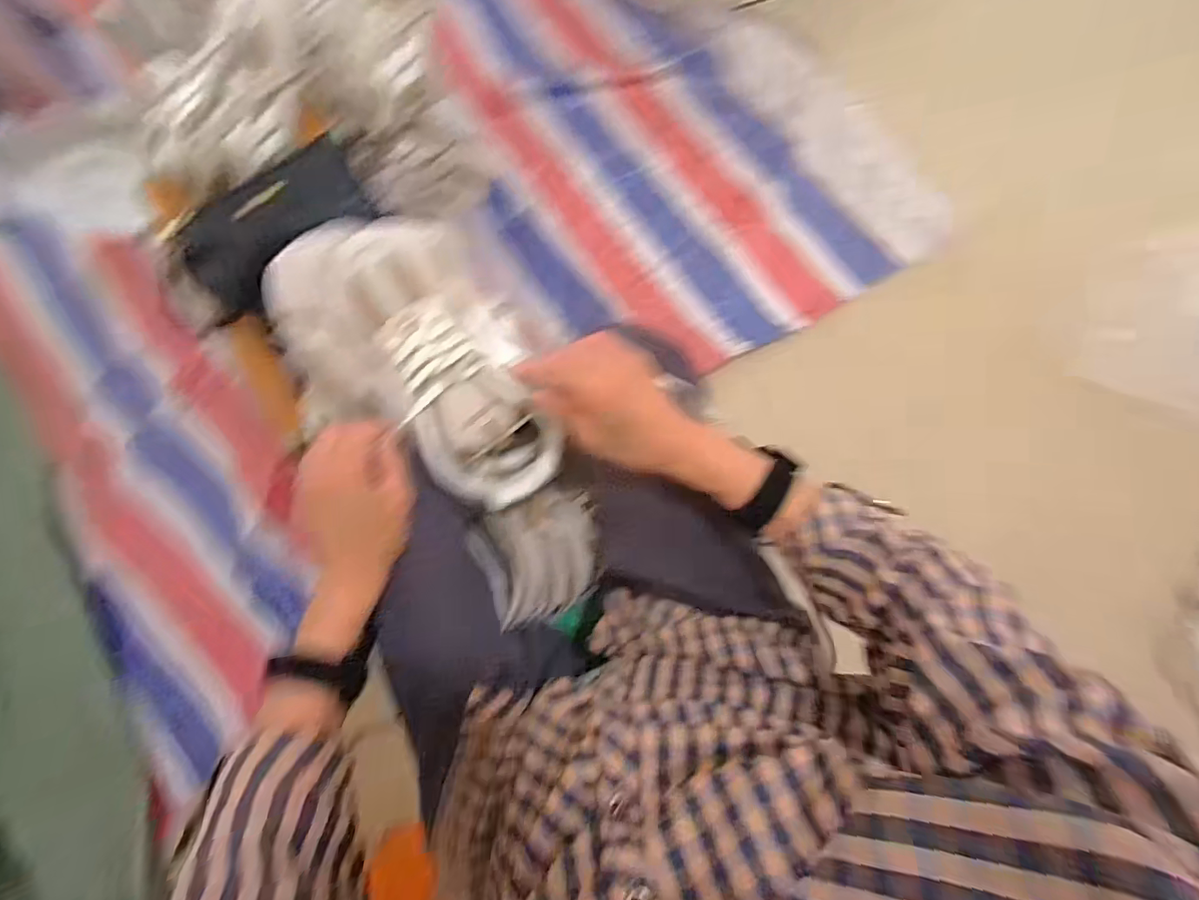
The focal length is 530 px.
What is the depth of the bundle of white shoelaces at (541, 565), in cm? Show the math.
Edges: (473, 557), (593, 506)
Actual span ~ 11.9 cm
Span in the image = sqrt((593 - 473)**2 + (557 - 506)**2) = 130 px
Depth = focal length * actual span / span in the image = 530 * 11.9 / 130 = 48.5 cm
